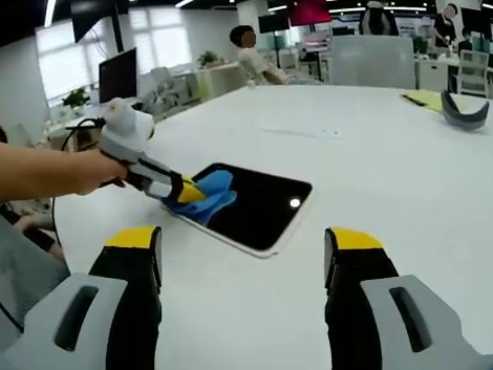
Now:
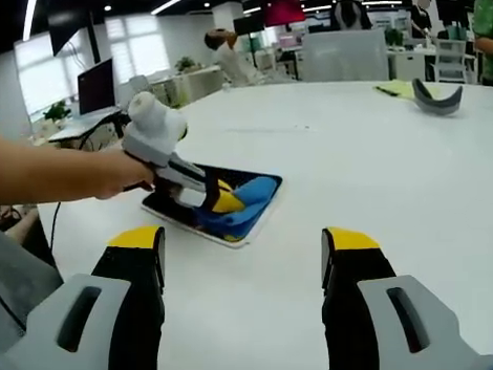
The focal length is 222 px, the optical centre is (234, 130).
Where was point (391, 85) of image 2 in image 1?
[419, 94]
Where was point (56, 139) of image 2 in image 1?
[72, 127]
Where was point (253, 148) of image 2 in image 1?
[276, 150]
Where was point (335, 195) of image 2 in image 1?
[359, 206]
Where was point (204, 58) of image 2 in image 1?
[227, 53]
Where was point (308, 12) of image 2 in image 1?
[333, 13]
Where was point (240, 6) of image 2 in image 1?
[265, 4]
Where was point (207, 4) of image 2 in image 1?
[232, 0]
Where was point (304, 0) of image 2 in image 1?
[330, 1]
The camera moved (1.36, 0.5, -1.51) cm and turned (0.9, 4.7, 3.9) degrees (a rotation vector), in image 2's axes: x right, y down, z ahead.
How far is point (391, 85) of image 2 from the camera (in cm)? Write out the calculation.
Same point in image 1: (419, 94)
Lens distortion: too large to triangulate
Estimated depth ~ 70.6 cm
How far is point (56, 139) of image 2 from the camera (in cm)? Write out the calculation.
Same point in image 1: (72, 127)
Lens distortion: too large to triangulate
Estimated depth ~ 79.3 cm
